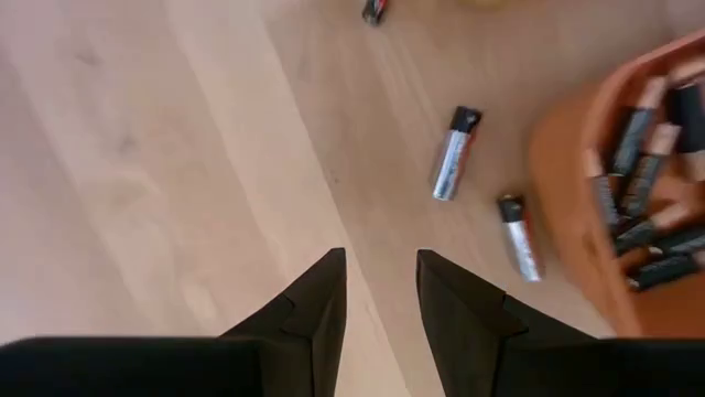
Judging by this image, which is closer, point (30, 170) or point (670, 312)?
point (670, 312)

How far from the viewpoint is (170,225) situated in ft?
0.72

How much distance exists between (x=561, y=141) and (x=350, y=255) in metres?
0.13

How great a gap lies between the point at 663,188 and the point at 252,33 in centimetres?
24.2

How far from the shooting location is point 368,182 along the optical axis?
0.682 feet

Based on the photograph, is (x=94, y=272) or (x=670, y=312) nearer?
(x=670, y=312)

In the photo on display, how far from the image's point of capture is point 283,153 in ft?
0.68

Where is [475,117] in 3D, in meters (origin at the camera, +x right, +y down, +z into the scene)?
(0.064, -0.045, 0.190)

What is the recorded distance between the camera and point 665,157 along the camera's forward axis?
18.5 cm

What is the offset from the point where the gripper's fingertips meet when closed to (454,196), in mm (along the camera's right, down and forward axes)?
(47, -22, 97)

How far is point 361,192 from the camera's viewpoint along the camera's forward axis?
209 mm

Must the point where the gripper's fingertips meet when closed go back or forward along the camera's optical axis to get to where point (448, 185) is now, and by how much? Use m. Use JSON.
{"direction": "forward", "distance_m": 0.092}

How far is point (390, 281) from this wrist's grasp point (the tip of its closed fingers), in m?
0.11

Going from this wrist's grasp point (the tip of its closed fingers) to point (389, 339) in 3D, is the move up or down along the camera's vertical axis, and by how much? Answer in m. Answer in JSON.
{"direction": "down", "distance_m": 0.068}

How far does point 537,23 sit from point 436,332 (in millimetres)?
177

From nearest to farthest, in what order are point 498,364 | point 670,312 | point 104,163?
1. point 498,364
2. point 670,312
3. point 104,163

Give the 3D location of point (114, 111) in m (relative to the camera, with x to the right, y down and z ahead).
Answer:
(-0.142, -0.053, 0.208)

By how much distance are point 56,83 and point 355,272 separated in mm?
209

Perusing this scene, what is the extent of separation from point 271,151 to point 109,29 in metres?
0.11

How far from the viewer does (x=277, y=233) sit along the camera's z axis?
8.55 inches

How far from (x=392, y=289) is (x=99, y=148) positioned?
0.20 metres

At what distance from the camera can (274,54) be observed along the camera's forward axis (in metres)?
0.20

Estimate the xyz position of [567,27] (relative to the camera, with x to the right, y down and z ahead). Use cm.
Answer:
(11.2, -9.2, 18.6)

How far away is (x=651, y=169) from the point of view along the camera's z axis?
186mm

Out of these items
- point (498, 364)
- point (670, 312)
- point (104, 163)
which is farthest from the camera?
point (104, 163)

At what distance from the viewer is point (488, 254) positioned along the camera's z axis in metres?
0.21
